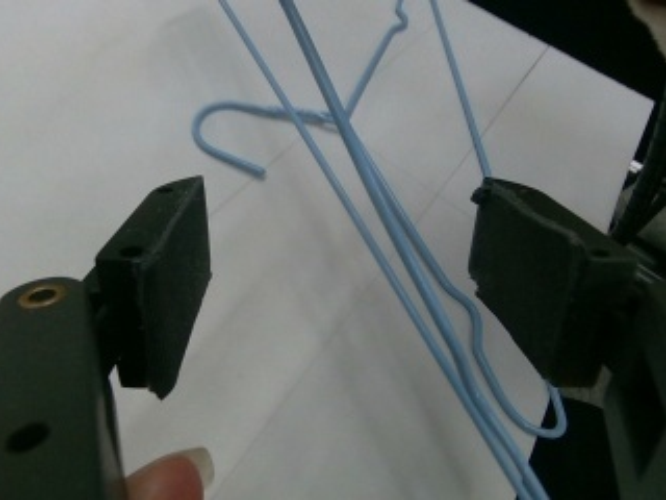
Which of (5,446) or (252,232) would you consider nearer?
(5,446)

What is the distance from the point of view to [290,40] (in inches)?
13.54

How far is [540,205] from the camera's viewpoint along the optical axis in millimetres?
97

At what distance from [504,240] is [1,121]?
0.893 ft

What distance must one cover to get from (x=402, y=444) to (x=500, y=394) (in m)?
0.060

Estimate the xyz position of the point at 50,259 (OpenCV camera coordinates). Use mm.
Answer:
(-135, 4, 210)

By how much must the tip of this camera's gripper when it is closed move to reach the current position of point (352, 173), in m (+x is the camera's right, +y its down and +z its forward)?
(0.013, -0.044, 0.180)

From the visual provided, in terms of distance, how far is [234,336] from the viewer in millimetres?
213

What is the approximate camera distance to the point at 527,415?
0.751 ft

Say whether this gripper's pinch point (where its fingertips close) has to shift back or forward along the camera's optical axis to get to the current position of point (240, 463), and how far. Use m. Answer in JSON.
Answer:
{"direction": "forward", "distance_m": 0.078}

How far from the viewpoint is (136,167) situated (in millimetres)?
249

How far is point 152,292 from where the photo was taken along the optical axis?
0.250ft

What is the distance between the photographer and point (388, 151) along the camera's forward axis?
30.6 cm

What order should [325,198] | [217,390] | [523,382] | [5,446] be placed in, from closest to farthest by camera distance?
[5,446] < [217,390] < [523,382] < [325,198]

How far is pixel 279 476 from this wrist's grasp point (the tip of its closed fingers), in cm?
12.9

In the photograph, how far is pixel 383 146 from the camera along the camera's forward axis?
30.7cm

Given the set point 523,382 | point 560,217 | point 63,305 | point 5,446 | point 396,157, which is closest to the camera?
point 5,446

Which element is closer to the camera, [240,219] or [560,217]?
[560,217]

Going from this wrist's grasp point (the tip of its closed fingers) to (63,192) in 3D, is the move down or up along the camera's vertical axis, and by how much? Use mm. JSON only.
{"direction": "up", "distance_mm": 25}

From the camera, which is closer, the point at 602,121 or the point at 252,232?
the point at 252,232

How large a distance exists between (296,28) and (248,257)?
8.20 inches

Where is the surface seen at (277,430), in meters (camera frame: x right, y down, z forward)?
(-0.024, 0.079, 0.197)

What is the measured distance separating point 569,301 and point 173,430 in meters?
0.164

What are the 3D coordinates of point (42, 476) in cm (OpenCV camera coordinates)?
(-3.0, 2.3, 4.4)

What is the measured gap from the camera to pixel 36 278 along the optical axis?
0.666 feet

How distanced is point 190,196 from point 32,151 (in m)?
0.197

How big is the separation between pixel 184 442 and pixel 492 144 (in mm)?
281
